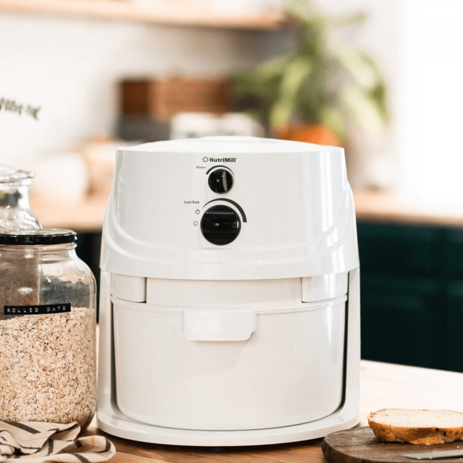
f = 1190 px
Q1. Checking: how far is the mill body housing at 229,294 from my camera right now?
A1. Approx. 111.0 cm.

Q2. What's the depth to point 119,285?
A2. Approx. 115.6 cm.

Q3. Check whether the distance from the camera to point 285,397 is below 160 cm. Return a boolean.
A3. True

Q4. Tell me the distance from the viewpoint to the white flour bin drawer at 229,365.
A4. Approx. 111.3 cm.

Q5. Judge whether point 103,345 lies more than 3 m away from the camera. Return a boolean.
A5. False

